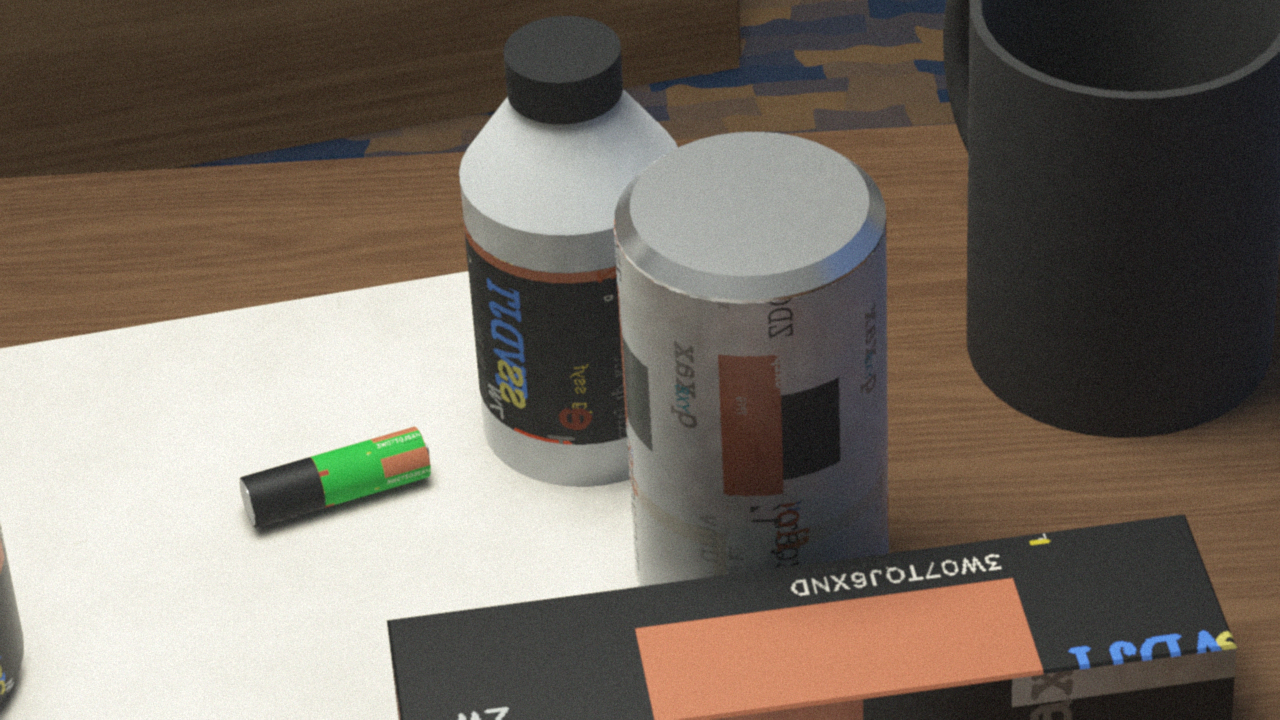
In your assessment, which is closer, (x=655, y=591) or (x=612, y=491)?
(x=655, y=591)

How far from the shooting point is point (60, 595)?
101.4 cm

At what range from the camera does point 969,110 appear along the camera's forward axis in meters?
1.027

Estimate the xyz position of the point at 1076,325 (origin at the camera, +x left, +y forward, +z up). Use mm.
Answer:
(-116, 1026, 9)

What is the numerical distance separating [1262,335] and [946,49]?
12.2 centimetres

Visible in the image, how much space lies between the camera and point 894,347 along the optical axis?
3.547 feet

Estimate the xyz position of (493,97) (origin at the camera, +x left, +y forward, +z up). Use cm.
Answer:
(8.6, 224.9, 15.3)

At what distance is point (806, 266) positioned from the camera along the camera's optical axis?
91.0cm

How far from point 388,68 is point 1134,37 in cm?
119.4

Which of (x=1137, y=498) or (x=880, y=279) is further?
(x=1137, y=498)

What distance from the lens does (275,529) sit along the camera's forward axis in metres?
1.031

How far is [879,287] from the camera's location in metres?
0.932

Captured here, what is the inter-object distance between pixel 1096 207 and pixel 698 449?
0.134 m

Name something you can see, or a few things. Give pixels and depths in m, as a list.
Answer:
- can (753, 357): 0.919 m

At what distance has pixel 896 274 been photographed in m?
1.107

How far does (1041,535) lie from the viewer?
37.60 inches

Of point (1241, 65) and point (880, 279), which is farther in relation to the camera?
point (1241, 65)

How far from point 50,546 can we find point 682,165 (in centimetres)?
21.2
